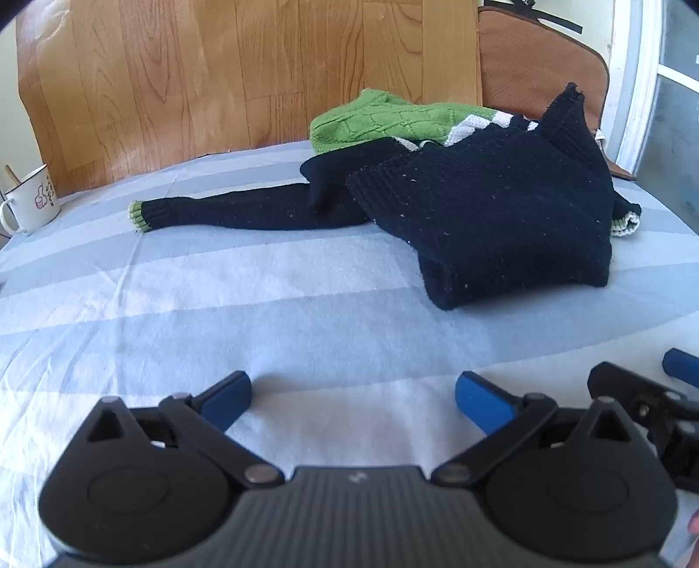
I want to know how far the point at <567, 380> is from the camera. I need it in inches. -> About 5in from the camera.
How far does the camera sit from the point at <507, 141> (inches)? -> 8in or so.
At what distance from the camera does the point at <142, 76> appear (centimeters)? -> Its depth is about 28cm.
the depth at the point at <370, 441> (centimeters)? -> Its depth is about 12cm.
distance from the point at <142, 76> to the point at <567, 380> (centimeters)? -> Straight line: 52cm.
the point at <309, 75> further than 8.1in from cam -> Yep
